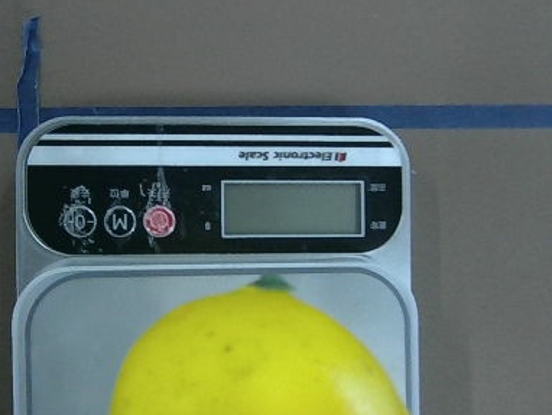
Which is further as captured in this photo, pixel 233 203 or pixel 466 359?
pixel 466 359

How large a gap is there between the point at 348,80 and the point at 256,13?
0.152 feet

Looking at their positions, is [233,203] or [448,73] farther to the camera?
[448,73]

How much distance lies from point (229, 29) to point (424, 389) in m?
0.168

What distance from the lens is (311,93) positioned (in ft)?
0.910

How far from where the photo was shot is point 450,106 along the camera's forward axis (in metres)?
0.287

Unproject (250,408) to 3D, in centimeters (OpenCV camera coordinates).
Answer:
(-0.5, 4.2, 14.1)

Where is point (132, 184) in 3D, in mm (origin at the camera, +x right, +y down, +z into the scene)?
(-53, -9, 243)

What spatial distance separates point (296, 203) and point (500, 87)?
10.5 cm

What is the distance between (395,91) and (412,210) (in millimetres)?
49

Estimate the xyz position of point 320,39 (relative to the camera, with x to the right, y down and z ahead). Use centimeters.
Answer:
(1.8, -6.8, 27.8)

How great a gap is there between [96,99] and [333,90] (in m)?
0.096

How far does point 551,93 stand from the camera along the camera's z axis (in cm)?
29.4

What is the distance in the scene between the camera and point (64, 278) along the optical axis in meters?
0.227

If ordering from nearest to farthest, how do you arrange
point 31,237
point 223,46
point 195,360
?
point 195,360 < point 31,237 < point 223,46

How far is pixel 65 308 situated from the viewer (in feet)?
0.743

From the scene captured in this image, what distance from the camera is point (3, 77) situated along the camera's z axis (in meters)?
0.258

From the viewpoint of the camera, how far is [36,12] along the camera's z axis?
0.260m

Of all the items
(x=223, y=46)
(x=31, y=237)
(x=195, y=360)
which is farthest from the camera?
(x=223, y=46)

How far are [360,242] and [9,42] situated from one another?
6.21 inches

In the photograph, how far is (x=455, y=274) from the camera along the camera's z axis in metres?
0.286

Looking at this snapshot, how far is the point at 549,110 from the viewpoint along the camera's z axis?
11.56 inches

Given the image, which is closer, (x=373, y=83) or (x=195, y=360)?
(x=195, y=360)
